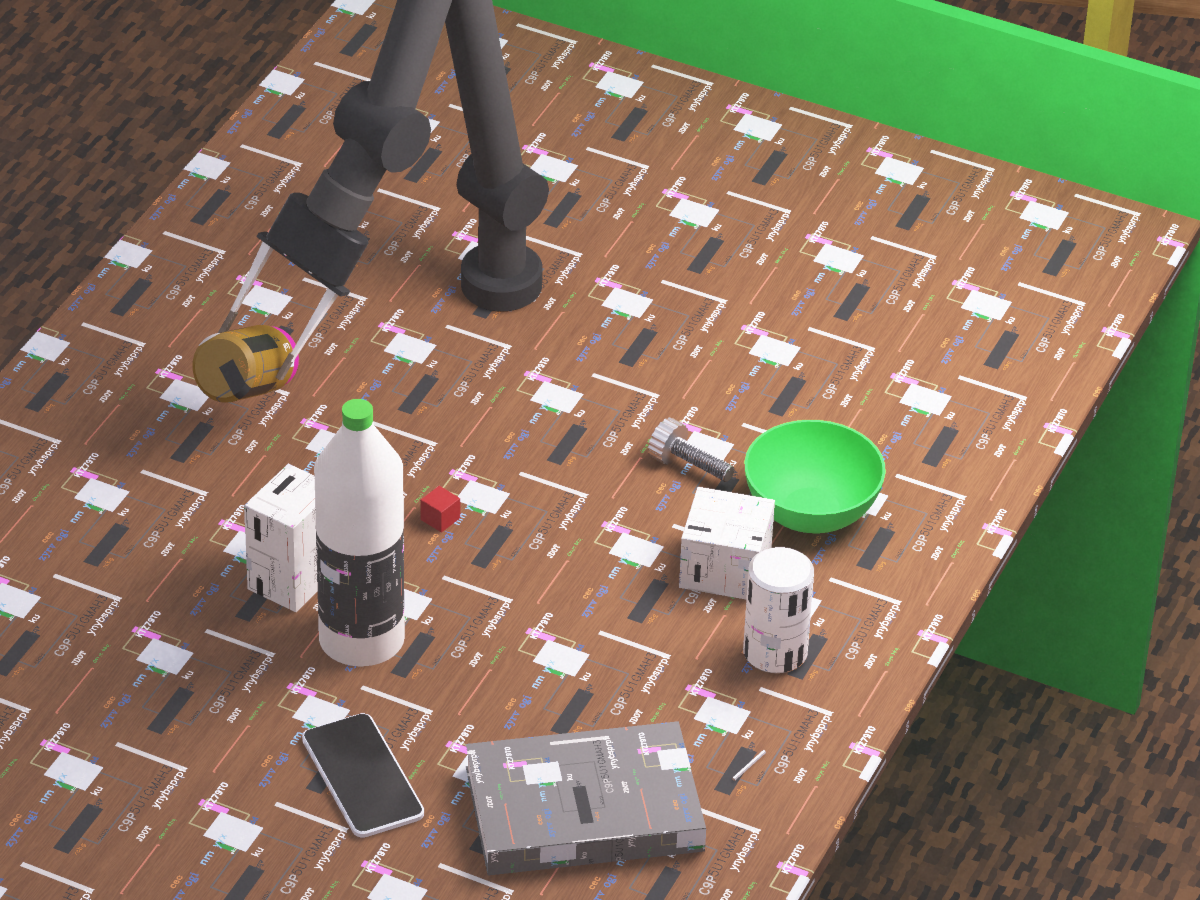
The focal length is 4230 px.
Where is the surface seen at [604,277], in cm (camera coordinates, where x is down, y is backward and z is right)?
(-19.5, -477.8, 0.5)

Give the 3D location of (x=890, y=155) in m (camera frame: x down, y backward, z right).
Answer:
(-0.345, -4.957, 0.340)

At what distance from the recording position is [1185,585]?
5.598 meters

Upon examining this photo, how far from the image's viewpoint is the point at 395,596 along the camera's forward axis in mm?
4268

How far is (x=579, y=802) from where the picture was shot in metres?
4.129

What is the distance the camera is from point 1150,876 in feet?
17.093

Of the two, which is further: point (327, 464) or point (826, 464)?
point (826, 464)

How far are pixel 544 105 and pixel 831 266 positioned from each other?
1.438ft

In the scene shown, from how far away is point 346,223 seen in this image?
441.9cm

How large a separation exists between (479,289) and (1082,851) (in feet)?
3.697

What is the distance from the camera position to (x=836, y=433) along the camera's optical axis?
14.810 ft

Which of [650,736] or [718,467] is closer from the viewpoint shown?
[650,736]

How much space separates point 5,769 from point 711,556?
0.754m

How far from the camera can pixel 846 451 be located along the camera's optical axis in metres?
4.516

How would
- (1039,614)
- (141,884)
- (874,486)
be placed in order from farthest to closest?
1. (1039,614)
2. (874,486)
3. (141,884)

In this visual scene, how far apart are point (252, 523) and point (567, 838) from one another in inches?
19.49

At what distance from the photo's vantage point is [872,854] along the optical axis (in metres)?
5.226

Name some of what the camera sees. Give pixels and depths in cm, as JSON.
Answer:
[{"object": "bolt", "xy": [677, 445], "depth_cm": 452.5}, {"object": "block", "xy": [440, 509], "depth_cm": 444.1}]
